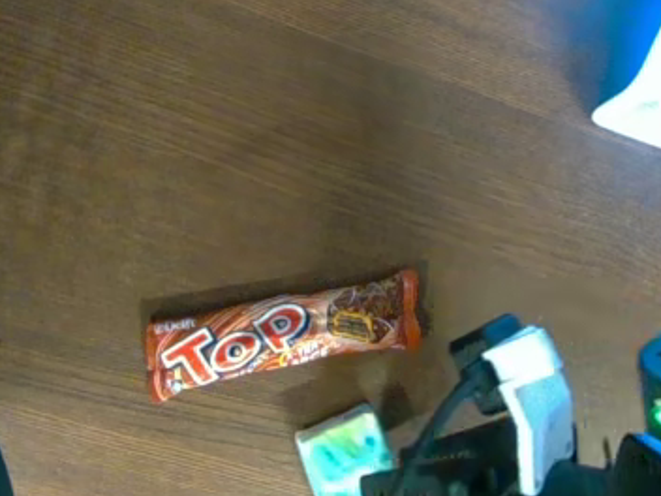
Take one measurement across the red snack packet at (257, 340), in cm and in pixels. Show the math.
True size: about 17.4 cm
Endpoints: (149, 362), (416, 310)
Apparent size = sqrt((416 - 149)^2 + (362 - 310)^2) = 272 px
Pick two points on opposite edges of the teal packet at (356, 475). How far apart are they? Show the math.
True size: about 5.4 cm
Endpoints: (314, 492), (393, 462)
Apparent size = sqrt((393 - 314)^2 + (492 - 462)^2) = 85 px
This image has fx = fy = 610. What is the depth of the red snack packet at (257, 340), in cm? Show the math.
Depth = focal length * true size / apparent size = 610 * 17.4 / 272 = 39.0 cm
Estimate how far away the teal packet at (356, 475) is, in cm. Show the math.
Depth = focal length * true size / apparent size = 610 * 5.4 / 85 = 38.8 cm
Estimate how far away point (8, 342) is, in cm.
37.3
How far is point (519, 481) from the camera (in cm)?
29.4
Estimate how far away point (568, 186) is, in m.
0.431
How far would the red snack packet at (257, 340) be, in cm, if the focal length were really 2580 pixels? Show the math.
Depth = focal length * true size / apparent size = 2580 * 17.4 / 272 = 165.0 cm
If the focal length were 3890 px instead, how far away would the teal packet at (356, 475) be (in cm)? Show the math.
Depth = focal length * true size / apparent size = 3890 * 5.4 / 85 = 247.1 cm
